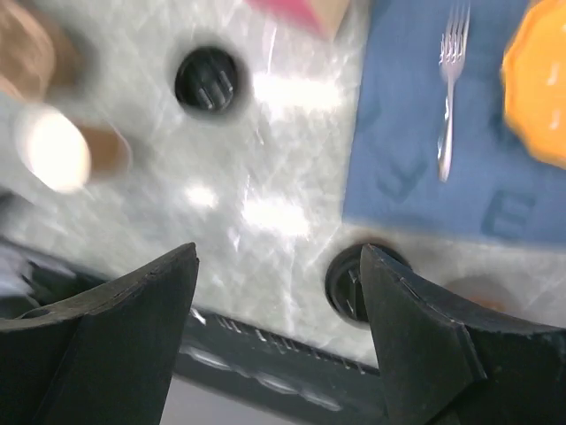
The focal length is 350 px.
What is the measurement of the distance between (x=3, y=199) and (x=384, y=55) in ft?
2.086

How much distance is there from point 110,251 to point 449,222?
1.592 feet

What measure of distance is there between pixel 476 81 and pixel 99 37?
1.594 ft

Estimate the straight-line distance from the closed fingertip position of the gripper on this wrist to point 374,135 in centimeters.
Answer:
28.8

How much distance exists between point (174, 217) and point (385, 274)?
1.423ft

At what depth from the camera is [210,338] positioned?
1.694 ft

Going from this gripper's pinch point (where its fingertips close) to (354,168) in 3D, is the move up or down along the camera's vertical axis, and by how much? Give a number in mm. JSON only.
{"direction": "up", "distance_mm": 68}

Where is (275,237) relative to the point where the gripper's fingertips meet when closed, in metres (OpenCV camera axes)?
(-0.014, 0.017, 0.313)

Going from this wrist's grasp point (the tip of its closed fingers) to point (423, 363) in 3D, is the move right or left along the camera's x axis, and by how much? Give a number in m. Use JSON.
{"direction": "right", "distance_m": 0.036}

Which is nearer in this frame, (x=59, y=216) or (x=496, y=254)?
(x=496, y=254)

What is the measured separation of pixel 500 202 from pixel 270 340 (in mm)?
343

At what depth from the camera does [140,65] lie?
0.468 metres

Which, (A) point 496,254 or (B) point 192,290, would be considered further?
(A) point 496,254

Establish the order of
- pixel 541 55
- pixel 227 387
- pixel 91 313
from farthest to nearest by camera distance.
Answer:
pixel 227 387
pixel 541 55
pixel 91 313

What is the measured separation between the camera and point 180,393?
0.547 m

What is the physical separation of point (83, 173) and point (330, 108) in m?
0.304

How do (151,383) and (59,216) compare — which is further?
(59,216)

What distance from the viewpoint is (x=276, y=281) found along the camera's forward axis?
1.553 feet

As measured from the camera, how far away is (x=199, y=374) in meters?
0.530

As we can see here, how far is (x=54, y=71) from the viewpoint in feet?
1.401

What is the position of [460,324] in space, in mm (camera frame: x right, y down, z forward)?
(33, 22, 67)

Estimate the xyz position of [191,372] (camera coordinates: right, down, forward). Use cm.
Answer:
(-15.2, 24.9, 53.3)

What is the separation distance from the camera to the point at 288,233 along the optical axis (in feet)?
1.496

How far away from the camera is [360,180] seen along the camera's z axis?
1.350 ft

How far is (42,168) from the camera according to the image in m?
0.425

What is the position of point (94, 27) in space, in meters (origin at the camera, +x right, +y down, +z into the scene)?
(-0.271, -0.253, 0.476)

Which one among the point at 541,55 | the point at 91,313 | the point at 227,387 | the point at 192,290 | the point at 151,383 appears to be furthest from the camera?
the point at 227,387
